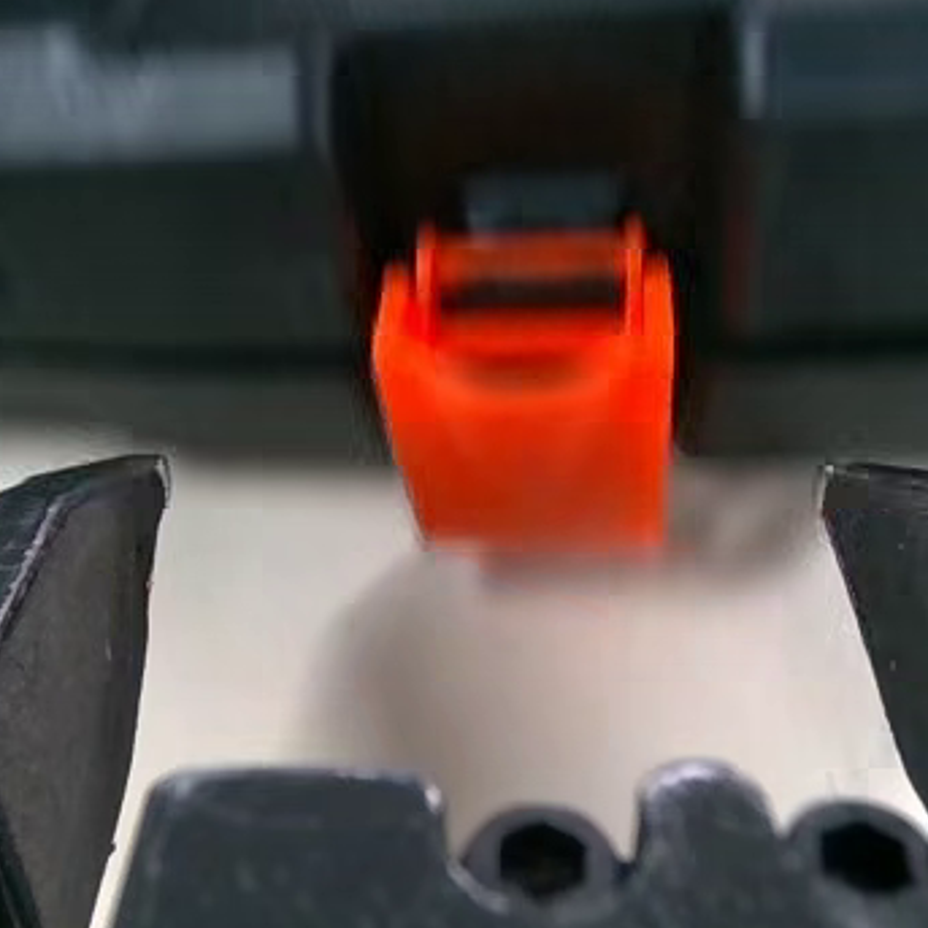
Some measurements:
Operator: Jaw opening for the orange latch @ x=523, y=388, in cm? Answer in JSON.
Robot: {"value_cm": 2.6}
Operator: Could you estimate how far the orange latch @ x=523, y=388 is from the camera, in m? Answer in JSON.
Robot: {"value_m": 0.095}
